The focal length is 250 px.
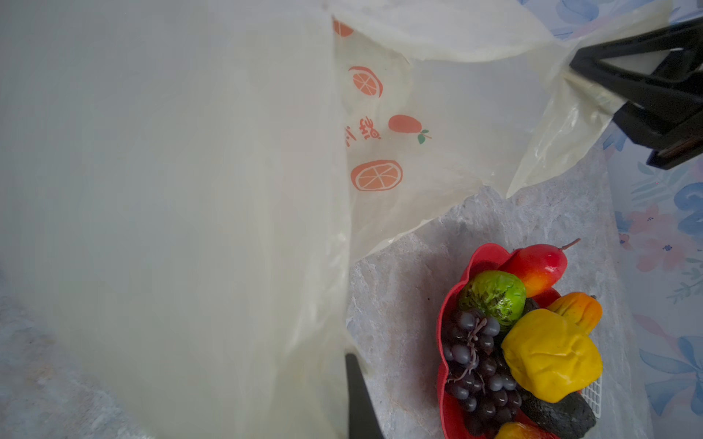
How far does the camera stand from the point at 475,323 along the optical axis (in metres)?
0.25

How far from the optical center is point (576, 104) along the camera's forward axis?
193 mm

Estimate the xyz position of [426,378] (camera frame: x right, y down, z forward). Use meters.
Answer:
(0.092, 0.165, 0.284)

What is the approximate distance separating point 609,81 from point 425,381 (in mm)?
302

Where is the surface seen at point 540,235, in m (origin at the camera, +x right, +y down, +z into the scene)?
(0.346, 0.016, 0.438)

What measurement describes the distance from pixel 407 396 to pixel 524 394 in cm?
14.1

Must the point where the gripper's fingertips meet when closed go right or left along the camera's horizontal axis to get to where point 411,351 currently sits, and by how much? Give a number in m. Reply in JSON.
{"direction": "right", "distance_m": 0.075}

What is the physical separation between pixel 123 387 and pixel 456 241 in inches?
14.36

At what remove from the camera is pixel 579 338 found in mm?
230

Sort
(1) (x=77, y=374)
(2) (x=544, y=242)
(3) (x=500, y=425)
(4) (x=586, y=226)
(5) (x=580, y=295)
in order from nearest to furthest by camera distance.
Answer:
(1) (x=77, y=374)
(3) (x=500, y=425)
(5) (x=580, y=295)
(2) (x=544, y=242)
(4) (x=586, y=226)

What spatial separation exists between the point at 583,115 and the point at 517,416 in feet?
1.00

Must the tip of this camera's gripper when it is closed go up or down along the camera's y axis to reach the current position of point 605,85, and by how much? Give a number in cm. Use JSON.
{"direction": "up", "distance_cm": 14.8}

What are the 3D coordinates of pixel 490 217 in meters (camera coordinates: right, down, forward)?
(0.225, -0.013, 0.385)

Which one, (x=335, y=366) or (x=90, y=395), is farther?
(x=90, y=395)

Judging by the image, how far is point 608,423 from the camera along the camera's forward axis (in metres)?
0.43

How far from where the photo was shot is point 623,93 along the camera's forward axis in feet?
0.57

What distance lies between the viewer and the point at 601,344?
468mm

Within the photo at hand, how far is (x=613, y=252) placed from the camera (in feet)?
1.82

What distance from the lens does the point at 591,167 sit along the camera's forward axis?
22.80 inches

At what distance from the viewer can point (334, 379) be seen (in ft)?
0.25

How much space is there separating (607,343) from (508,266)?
384 mm

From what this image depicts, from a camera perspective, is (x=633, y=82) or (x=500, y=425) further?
(x=500, y=425)

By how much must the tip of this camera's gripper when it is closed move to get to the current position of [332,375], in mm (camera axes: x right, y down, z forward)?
(-4, -6, -15)

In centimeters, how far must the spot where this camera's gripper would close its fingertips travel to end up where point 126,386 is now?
18.2

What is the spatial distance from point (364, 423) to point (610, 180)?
3.019ft

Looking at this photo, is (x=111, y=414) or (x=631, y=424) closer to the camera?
(x=111, y=414)

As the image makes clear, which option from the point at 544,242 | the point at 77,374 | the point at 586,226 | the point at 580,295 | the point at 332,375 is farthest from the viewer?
the point at 586,226
